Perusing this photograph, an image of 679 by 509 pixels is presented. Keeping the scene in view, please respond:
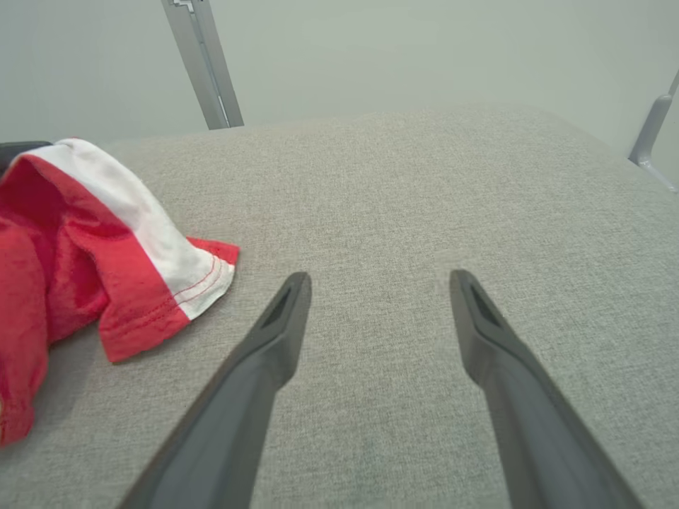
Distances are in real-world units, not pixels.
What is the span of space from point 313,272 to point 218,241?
0.252 ft

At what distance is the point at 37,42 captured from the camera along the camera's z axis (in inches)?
23.22

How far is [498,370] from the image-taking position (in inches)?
2.89

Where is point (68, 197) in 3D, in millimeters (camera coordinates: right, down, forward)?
(-133, -28, 177)

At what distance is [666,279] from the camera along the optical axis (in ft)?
0.66

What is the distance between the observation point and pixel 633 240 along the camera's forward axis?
227 millimetres

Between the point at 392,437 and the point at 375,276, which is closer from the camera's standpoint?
the point at 392,437

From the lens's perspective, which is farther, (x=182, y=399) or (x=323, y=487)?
(x=182, y=399)

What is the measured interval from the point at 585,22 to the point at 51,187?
2.902ft

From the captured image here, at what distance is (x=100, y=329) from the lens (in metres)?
0.18

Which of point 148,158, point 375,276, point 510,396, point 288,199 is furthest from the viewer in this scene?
point 148,158

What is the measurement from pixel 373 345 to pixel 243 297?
8.5cm

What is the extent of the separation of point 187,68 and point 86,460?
0.66 m

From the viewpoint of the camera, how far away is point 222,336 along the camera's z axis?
19.8 cm

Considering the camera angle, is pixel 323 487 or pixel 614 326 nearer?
pixel 323 487

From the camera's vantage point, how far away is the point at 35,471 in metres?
0.16

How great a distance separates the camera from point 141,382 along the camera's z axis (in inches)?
7.25

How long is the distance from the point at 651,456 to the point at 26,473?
0.28 meters

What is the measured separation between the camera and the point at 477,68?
0.67 meters

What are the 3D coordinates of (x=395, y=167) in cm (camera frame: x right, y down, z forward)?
(5.1, -7.9, 31.1)

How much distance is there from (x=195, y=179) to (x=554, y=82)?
77.2 cm

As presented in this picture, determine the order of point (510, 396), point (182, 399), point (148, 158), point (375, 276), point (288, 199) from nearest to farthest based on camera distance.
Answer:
point (510, 396)
point (182, 399)
point (375, 276)
point (288, 199)
point (148, 158)

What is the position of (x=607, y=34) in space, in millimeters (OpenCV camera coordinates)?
(547, -452, 650)
